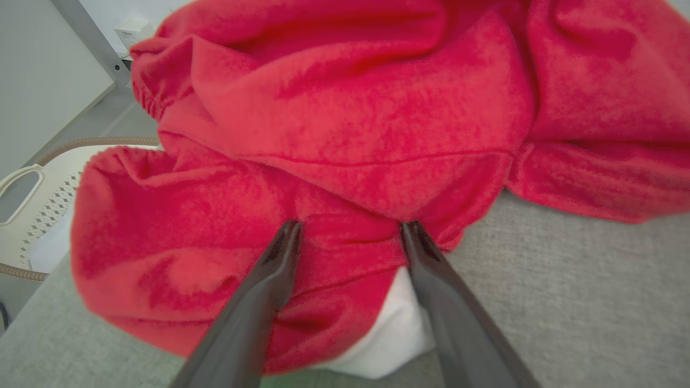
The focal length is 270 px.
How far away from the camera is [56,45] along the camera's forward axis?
19.67 inches

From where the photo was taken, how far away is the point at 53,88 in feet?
1.677

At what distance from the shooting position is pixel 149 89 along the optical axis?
0.127 meters

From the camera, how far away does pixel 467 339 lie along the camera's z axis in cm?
6.1

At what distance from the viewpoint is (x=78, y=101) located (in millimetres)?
567

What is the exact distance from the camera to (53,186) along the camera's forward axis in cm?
41.8

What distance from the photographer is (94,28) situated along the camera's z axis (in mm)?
549

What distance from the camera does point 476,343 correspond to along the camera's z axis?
2.30 inches

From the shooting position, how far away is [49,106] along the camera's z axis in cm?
51.3
